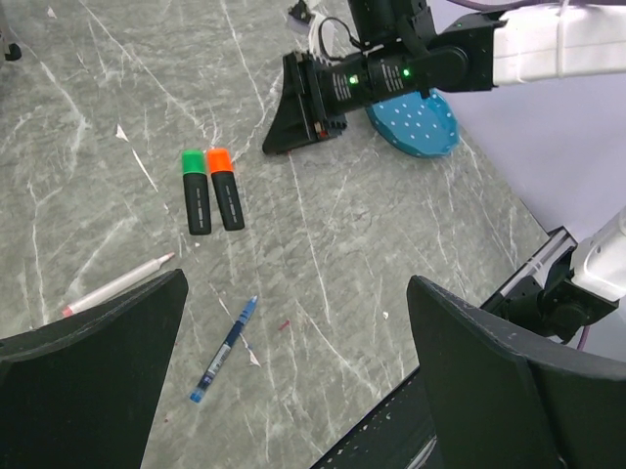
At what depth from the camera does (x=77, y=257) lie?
1.200ft

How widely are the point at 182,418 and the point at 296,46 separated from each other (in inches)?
23.06

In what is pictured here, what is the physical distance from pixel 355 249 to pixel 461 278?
7.06 inches

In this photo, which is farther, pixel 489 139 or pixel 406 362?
pixel 489 139

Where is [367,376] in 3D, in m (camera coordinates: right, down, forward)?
(0.063, 0.160, 0.436)

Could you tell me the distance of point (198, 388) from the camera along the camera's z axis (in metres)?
0.354

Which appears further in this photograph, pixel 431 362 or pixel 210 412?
pixel 210 412

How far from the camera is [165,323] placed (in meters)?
0.129

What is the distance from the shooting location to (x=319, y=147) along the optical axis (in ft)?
1.853

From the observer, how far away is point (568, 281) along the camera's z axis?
1.451 ft

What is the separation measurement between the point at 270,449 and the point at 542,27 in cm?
44.7

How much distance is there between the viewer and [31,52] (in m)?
0.441

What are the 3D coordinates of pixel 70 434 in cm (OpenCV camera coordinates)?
(-5.1, 4.2, 8.0)

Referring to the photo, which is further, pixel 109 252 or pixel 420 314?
pixel 109 252

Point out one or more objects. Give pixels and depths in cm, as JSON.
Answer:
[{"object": "blue ballpoint", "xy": [225, 350], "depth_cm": 37.6}, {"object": "blue perforated disc", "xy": [416, 122], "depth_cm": 67.9}]

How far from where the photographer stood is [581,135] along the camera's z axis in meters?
0.662

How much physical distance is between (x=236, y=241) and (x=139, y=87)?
239 mm

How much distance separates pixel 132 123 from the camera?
45.4 centimetres
